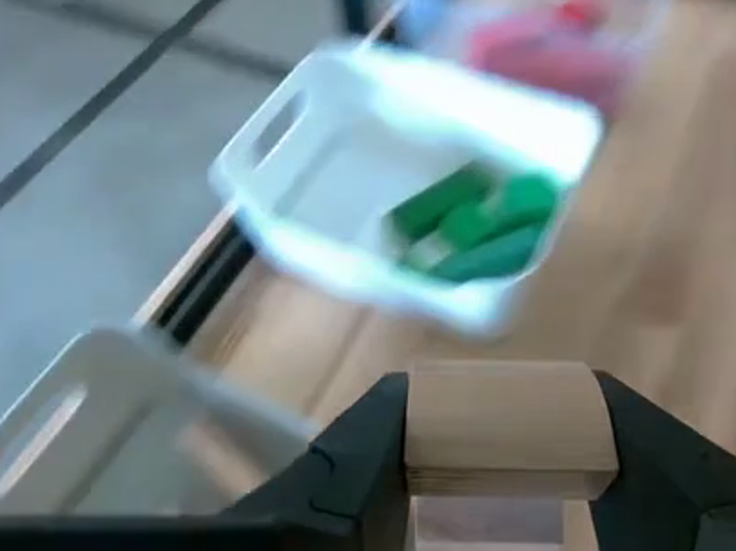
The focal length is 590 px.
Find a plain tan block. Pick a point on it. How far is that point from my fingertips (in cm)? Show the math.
Where the fingertips would meet: at (497, 405), depth ~ 11.0 cm
Plain tan block: at (510, 446), depth ~ 8.6 cm
Forward = object depth - fingertip depth = 8.6 - 11.0 = -2.4 cm
Right of the fingertips ~ 0.0 cm
Down from the fingertips ~ 0.2 cm
Straight-line distance = sqrt(forward**2 + right**2 + down**2) = sqrt((-2.4)**2 + 0.0**2 + 0.2**2) = 2.4 cm
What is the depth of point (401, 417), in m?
0.087
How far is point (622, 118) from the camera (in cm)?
46.0
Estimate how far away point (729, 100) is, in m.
0.466
